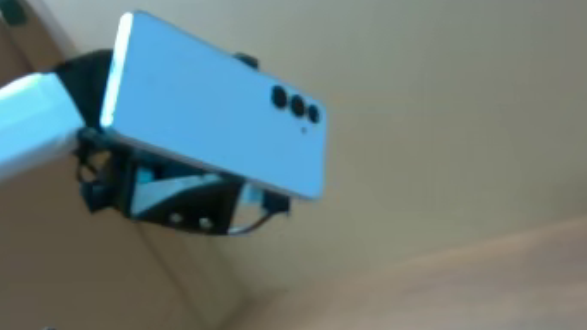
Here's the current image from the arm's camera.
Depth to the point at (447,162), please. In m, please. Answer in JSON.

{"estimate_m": 0.733}

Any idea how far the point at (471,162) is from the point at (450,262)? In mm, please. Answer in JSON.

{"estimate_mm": 146}

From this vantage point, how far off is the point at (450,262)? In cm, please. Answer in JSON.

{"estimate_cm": 75.7}

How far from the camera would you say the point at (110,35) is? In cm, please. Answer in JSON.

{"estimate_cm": 103.8}

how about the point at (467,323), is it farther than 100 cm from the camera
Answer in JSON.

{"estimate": false}

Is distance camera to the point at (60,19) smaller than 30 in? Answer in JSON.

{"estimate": false}

